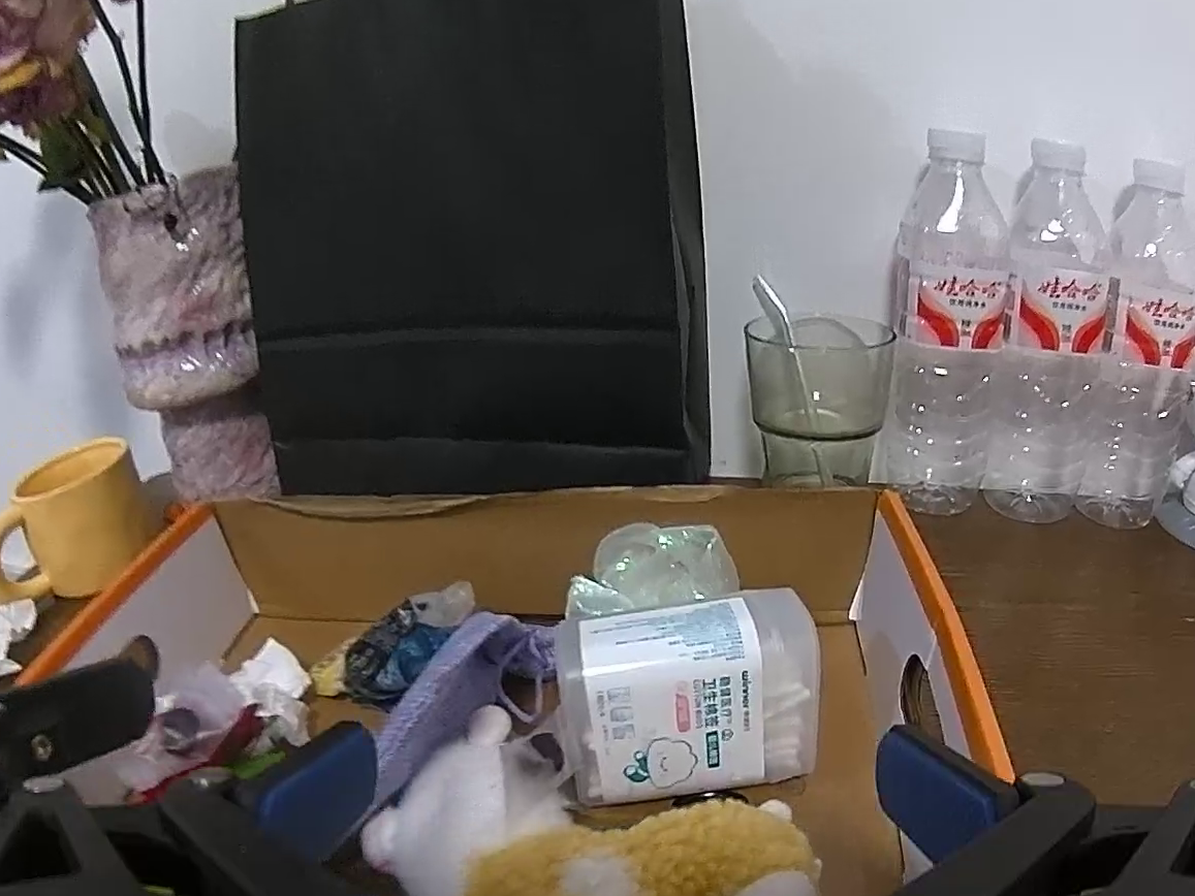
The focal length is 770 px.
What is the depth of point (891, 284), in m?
0.426
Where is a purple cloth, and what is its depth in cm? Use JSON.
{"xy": [463, 682], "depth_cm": 23.3}
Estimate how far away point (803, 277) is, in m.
0.436
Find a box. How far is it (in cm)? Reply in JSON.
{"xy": [933, 600], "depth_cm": 24.1}
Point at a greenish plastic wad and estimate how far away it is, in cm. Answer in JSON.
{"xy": [659, 564], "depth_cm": 29.5}
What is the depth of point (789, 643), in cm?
23.7
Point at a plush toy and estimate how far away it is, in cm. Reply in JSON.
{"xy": [628, 868], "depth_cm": 17.6}
